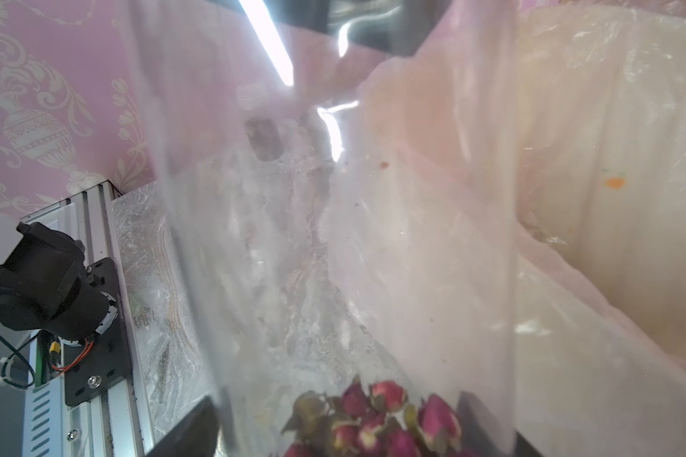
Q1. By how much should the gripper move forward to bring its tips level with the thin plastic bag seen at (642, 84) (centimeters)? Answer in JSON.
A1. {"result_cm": 15.7}

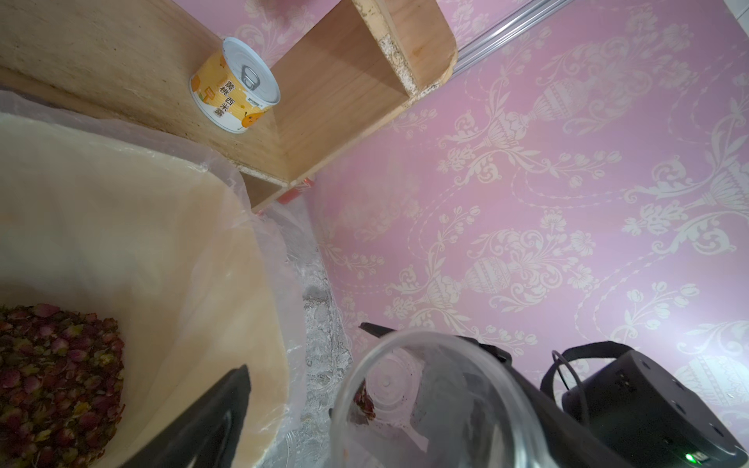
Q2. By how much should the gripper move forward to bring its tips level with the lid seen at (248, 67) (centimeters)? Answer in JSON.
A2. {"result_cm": 28.1}

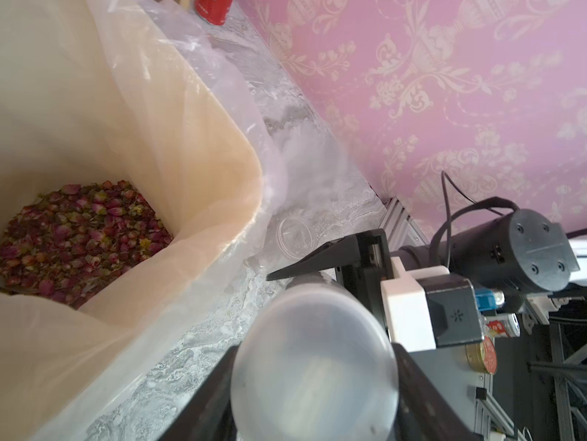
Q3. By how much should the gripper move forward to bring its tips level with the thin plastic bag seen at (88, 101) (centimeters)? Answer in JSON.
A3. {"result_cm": 18.5}

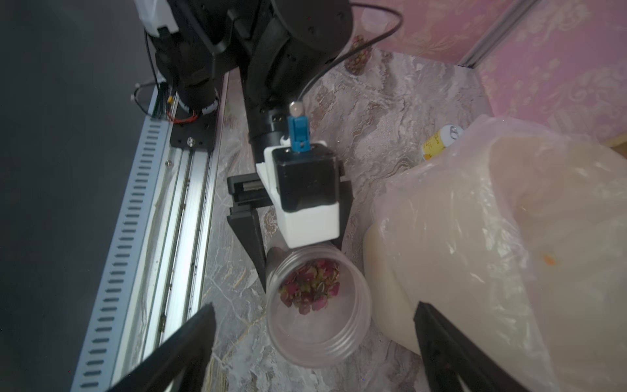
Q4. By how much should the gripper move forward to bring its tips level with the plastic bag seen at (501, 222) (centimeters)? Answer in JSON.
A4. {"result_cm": 6.4}

